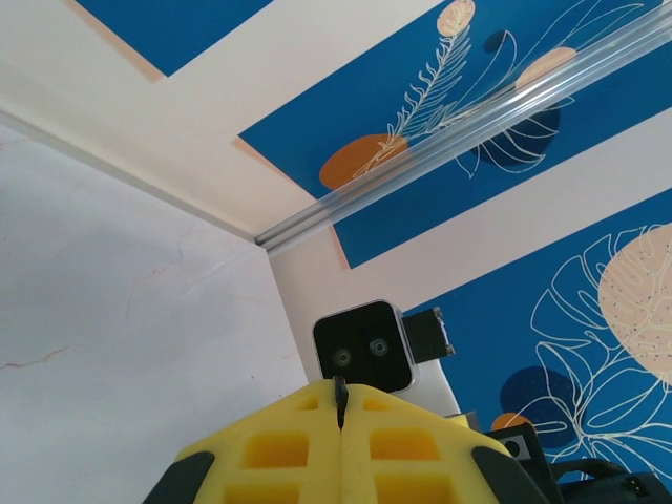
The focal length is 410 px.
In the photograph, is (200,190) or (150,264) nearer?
(150,264)

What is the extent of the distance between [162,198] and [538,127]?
613 millimetres

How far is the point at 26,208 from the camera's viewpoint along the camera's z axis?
0.359 meters

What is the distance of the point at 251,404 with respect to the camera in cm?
51.4

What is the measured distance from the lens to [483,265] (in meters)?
0.672

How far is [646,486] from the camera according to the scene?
0.188m

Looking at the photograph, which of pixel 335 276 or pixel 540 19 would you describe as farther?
pixel 335 276

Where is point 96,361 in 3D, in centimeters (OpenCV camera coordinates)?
(-20.5, 9.4, 34.8)

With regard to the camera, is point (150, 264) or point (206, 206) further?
point (206, 206)

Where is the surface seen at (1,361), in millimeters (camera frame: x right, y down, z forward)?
(-232, 77, 283)

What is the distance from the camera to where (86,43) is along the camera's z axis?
1.259 feet

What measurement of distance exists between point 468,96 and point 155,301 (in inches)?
21.91

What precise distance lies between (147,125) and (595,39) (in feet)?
2.236

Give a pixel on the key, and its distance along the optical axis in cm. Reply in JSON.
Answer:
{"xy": [339, 401], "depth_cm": 8.0}

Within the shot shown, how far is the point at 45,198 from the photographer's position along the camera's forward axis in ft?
1.252

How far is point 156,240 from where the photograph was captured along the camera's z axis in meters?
0.501

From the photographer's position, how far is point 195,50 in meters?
0.430

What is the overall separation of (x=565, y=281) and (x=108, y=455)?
612mm
